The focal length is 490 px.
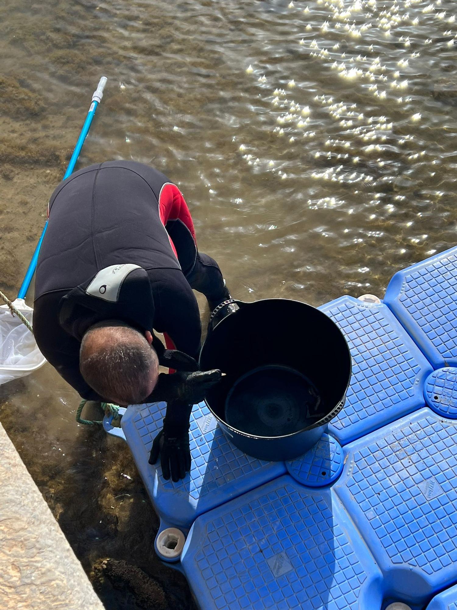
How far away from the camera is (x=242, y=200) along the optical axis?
3.76m

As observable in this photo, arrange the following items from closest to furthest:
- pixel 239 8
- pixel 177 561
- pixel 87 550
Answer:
pixel 177 561 < pixel 87 550 < pixel 239 8

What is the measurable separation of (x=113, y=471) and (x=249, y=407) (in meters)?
0.94

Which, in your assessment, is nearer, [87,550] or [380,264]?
[87,550]

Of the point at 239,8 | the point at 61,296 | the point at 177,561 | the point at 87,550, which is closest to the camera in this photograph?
the point at 61,296

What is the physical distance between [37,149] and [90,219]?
2.62 metres

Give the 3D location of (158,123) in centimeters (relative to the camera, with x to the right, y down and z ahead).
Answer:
(-59, -153, 415)

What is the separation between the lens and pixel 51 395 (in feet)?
9.91

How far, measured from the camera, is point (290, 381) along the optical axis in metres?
2.43

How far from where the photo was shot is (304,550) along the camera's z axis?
1.94 meters

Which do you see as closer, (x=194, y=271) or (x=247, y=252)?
(x=194, y=271)

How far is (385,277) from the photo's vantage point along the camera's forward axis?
3424 millimetres

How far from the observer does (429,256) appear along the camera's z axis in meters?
3.54

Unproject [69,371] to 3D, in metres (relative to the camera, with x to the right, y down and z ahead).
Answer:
(-0.59, 0.25, 1.83)

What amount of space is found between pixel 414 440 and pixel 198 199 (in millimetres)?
2393

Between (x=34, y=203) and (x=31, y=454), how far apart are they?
1911 millimetres

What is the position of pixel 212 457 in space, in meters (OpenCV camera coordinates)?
(-0.07, 0.67, 2.17)

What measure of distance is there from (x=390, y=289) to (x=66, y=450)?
79.6 inches

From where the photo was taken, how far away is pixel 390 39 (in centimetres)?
445

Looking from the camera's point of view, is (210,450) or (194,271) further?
(194,271)

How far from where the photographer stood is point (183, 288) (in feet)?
6.19

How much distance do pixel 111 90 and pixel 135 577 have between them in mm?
3823

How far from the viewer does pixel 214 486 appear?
2102mm
